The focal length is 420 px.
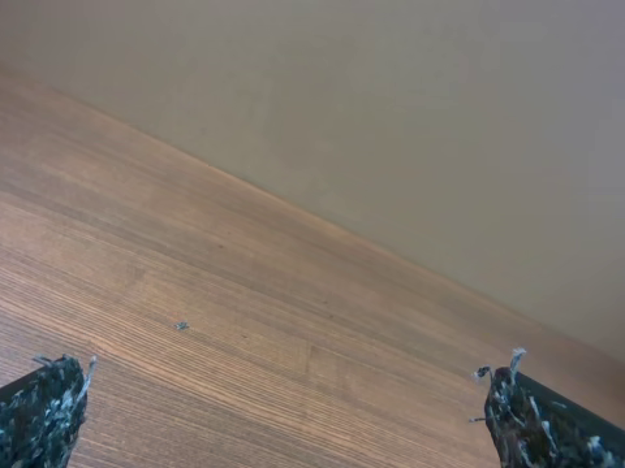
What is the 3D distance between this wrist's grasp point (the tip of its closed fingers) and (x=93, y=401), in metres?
0.211

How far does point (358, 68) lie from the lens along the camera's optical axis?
549 millimetres

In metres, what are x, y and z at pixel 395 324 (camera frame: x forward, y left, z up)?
(0.492, -0.095, -0.104)

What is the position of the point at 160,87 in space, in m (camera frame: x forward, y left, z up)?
(0.570, 0.209, 0.202)

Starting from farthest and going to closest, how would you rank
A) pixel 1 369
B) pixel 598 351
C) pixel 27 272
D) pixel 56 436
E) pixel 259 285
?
pixel 598 351 → pixel 259 285 → pixel 27 272 → pixel 1 369 → pixel 56 436

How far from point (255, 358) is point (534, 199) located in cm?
48.2

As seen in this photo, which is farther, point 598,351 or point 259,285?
point 598,351

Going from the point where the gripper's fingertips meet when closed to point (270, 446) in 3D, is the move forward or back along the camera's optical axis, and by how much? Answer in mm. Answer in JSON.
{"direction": "forward", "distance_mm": 189}

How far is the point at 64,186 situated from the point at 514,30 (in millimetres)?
543

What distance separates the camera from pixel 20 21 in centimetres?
53.8

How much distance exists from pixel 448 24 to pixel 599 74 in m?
0.202

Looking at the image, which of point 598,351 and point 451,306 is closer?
point 451,306

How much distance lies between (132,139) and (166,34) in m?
0.144

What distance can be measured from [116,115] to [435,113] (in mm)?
445

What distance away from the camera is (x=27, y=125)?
461mm

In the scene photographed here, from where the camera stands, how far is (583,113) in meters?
0.562

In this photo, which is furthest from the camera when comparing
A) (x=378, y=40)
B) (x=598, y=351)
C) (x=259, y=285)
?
(x=598, y=351)

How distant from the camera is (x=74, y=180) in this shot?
421 mm

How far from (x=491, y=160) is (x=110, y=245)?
0.499 meters

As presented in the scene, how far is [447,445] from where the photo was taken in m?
0.370

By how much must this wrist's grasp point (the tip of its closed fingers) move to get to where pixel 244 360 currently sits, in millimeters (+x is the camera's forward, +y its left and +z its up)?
(240, 49, -68)

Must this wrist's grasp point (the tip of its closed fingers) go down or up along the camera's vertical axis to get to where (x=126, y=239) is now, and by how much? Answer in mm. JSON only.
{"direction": "up", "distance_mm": 28}

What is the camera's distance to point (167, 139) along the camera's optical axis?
603 mm

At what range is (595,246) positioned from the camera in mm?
648

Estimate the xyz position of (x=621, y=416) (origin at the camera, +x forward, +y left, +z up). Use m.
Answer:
(0.576, -0.412, -0.244)

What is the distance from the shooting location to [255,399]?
310mm

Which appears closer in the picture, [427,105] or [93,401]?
[93,401]
